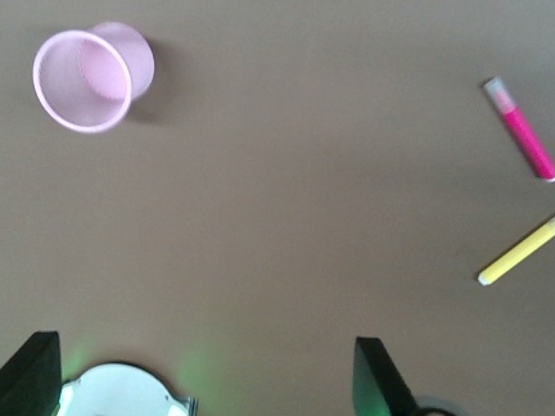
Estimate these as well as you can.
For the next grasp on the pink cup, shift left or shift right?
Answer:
left
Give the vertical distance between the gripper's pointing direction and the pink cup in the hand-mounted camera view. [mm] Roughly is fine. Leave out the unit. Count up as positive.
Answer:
143
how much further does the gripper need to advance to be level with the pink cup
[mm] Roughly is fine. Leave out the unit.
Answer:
372
